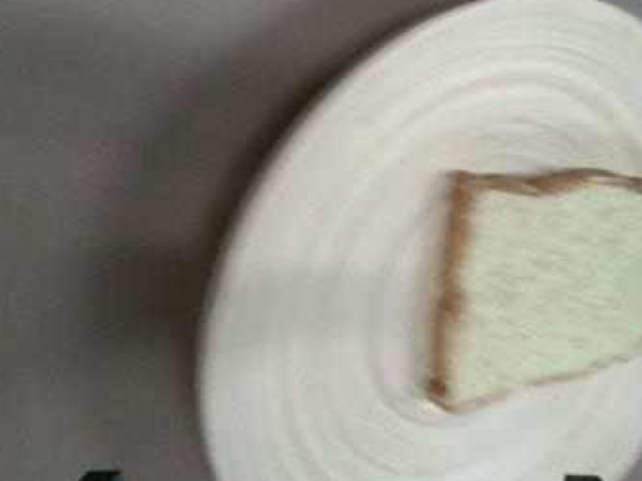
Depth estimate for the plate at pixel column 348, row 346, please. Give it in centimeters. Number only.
33.1
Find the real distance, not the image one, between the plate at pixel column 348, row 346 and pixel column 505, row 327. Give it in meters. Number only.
0.082
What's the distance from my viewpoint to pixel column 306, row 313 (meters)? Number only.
0.307
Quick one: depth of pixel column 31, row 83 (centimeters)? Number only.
25.3
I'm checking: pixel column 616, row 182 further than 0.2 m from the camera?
Yes.
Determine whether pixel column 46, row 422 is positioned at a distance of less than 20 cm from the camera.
No.
